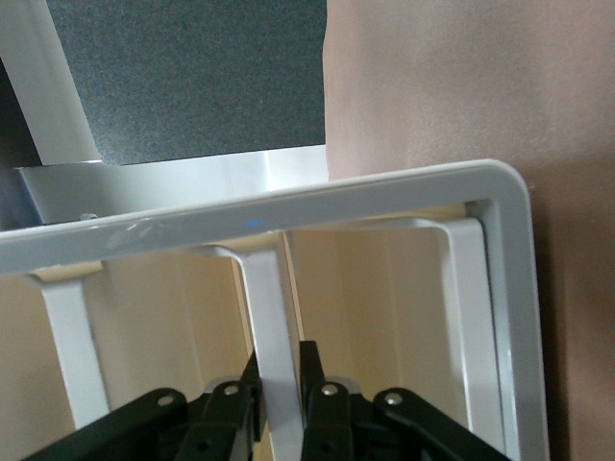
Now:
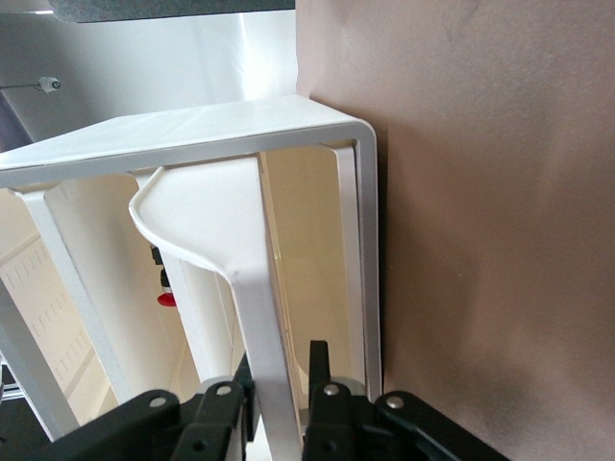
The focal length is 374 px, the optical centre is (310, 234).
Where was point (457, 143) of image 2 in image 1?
out of view
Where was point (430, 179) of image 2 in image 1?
out of view
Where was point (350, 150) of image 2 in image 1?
[473, 224]
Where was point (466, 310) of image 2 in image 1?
out of view
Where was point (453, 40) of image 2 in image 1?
out of view
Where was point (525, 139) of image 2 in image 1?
out of view
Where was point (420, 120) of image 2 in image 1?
out of view
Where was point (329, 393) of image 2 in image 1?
on the gripper
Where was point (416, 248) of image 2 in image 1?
out of view
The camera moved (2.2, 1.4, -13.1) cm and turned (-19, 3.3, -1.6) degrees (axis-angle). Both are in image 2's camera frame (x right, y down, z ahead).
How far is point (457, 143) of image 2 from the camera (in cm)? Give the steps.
Match in image 1: out of view, so can't triangulate
Estimated depth: about 16.1 cm
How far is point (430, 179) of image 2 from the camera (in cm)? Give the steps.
Match in image 1: out of view, so can't triangulate
Estimated depth: about 19.2 cm
